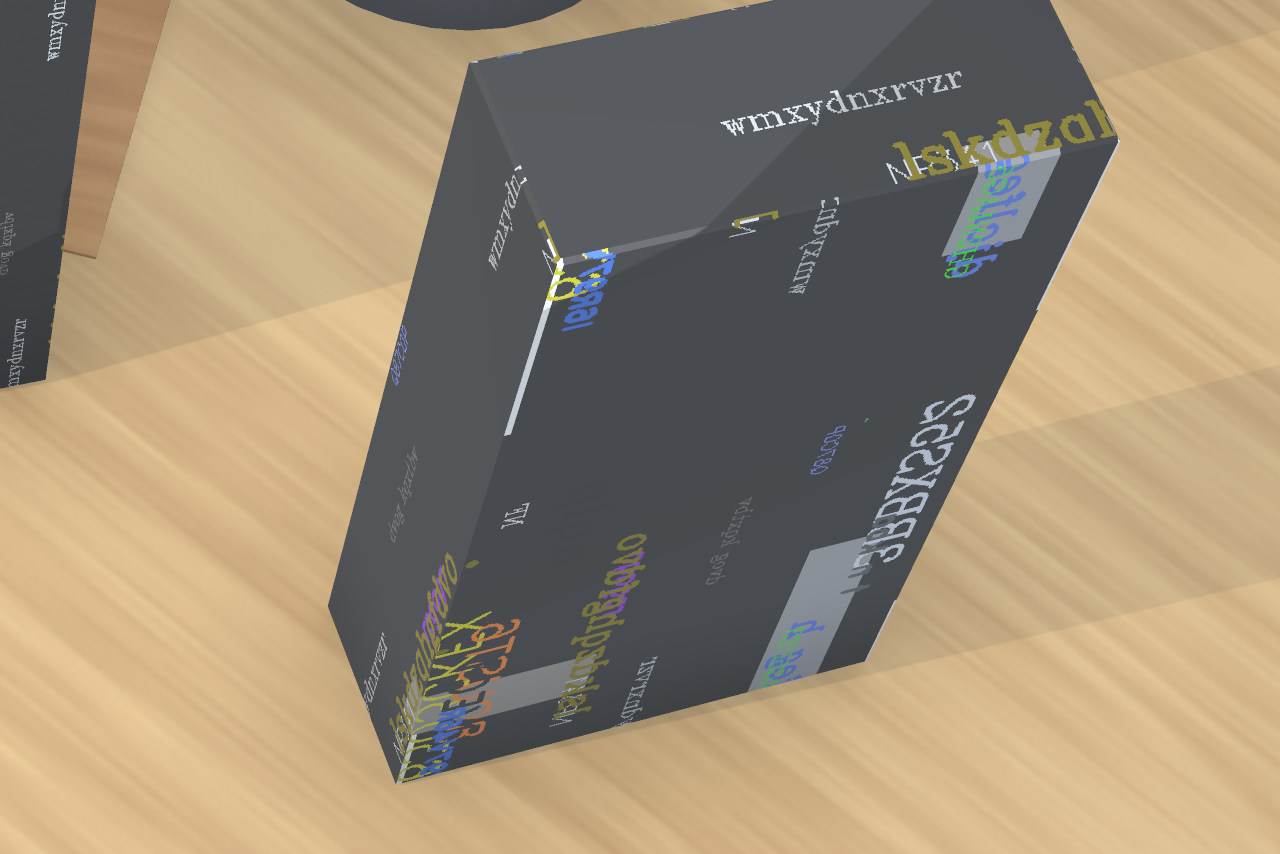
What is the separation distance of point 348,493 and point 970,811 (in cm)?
13.0

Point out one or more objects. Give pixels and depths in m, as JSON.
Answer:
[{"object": "box", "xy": [699, 357], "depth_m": 0.682}]

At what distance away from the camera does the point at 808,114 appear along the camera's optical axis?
0.66 metres

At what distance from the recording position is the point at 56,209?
0.76 m

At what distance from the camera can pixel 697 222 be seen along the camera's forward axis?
0.65 m

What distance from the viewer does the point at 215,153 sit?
33.38 inches

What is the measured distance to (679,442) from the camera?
0.70 m

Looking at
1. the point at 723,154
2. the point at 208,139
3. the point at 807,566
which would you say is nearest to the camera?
the point at 723,154

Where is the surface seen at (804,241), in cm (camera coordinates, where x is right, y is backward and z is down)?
(2.5, -66.1, -2.8)

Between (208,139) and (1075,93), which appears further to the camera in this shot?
(208,139)

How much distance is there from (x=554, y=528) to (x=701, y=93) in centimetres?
9.1

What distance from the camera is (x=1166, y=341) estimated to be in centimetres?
86.7

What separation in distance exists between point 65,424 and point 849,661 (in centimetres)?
15.3

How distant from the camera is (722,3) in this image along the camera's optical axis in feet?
2.92

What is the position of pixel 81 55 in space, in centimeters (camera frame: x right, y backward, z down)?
(-9.3, -72.5, -6.2)

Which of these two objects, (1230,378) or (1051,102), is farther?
(1230,378)

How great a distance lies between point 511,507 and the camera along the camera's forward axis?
703 millimetres

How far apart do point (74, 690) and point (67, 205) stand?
0.09m
